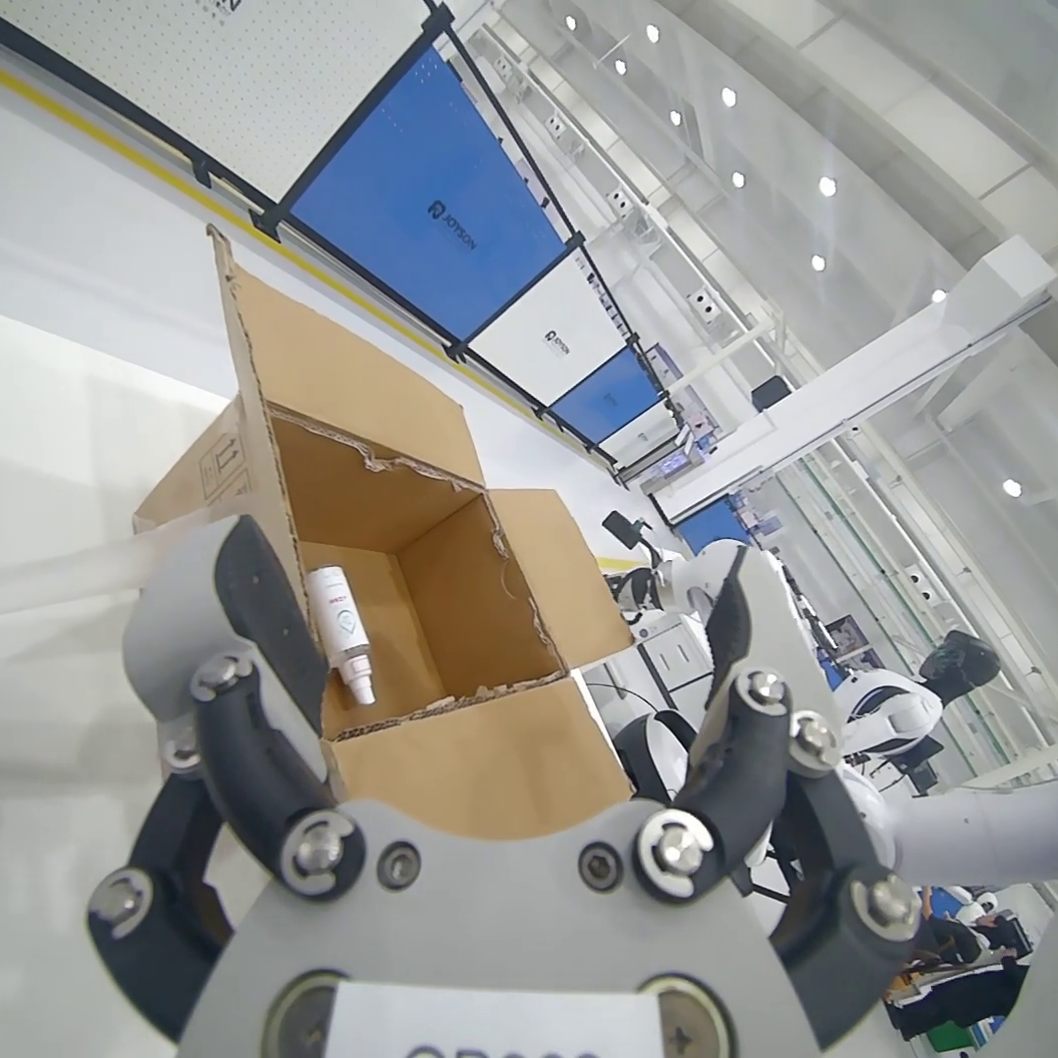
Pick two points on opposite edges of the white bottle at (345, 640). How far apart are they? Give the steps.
Real size ≈ 13.7 cm
Edges: (320, 568), (367, 704)
Size in pixels = √((367 − 320)² + (704 − 568)²) = 144 px
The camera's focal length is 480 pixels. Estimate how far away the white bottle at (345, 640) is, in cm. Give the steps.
Depth = focal length × real size ÷ size in pixels = 480 × 13.7 ÷ 144 = 45.7 cm
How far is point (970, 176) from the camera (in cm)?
368.9
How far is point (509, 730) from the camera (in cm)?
35.0
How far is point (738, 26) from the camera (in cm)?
458.3
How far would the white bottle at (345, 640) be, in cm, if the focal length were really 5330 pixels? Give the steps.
Depth = focal length × real size ÷ size in pixels = 5330 × 13.7 ÷ 144 = 507.1 cm
